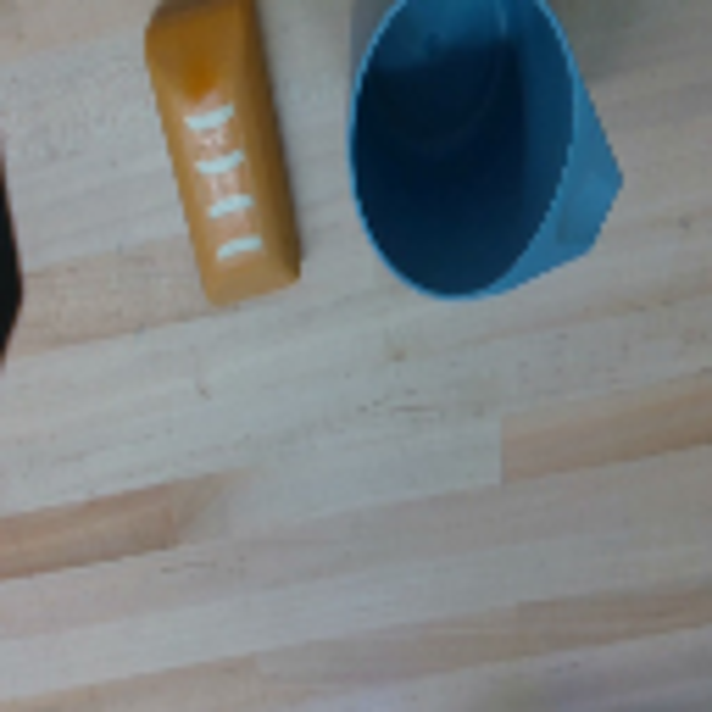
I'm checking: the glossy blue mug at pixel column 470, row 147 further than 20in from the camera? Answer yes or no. No
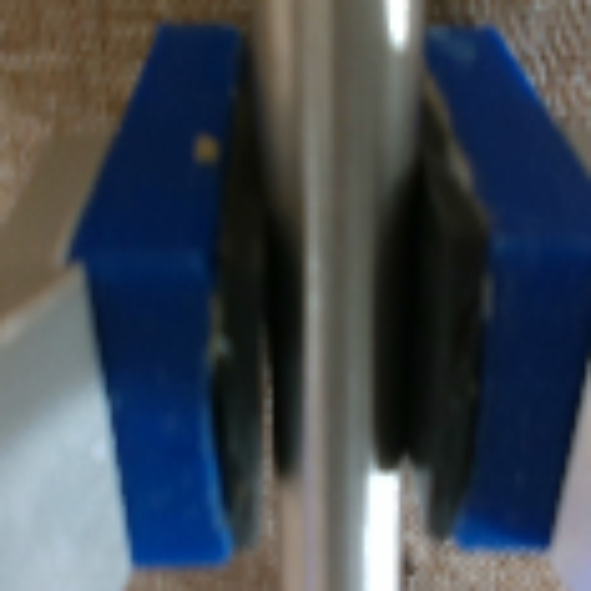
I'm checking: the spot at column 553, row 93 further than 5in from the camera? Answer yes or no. Yes
